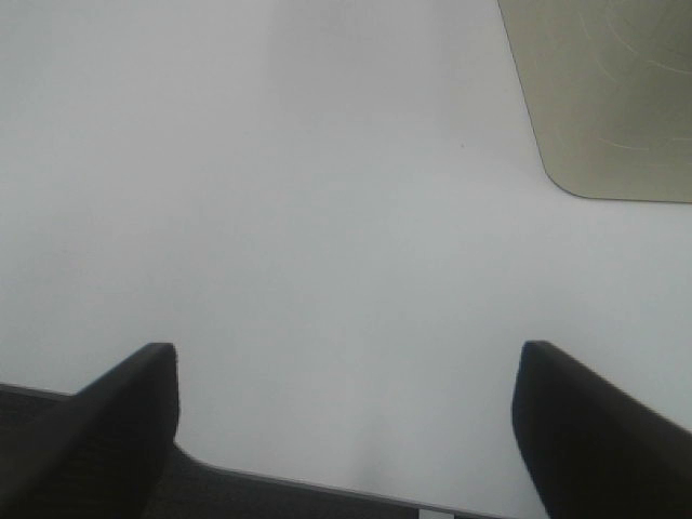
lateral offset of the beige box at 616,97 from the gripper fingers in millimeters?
right: 175

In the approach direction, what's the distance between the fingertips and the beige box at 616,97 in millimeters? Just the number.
248

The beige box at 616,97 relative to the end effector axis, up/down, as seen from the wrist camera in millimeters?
up: 34

